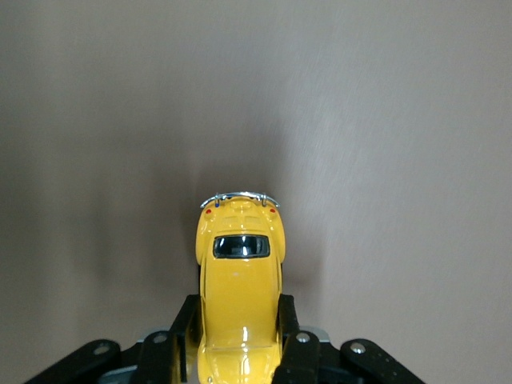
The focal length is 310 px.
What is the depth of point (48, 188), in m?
0.168
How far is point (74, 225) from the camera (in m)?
0.171
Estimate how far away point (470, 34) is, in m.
0.161
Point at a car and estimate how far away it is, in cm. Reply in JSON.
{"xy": [241, 247], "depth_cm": 14.4}
